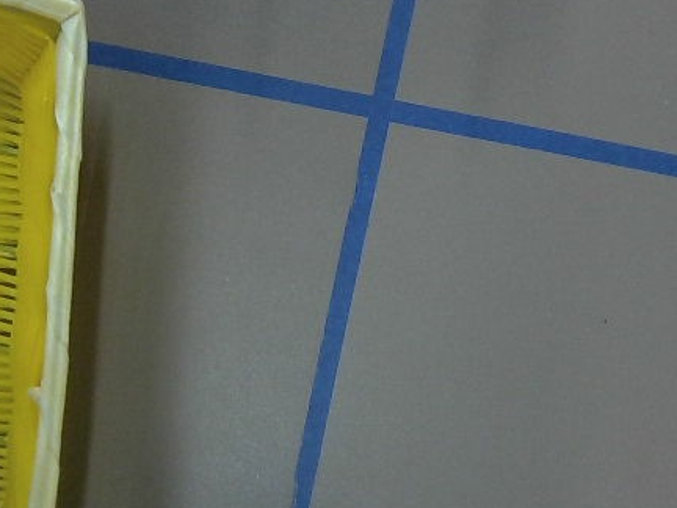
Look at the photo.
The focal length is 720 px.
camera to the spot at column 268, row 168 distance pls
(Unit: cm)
32.8 cm.
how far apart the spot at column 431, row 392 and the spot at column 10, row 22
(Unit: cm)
24.6 cm.
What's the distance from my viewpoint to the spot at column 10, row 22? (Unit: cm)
25.1 cm.
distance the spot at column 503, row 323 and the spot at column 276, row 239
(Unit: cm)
11.7 cm.
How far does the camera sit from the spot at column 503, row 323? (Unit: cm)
35.3 cm.
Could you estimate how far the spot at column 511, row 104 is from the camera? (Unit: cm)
33.3 cm.
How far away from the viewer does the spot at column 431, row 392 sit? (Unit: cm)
35.7 cm.
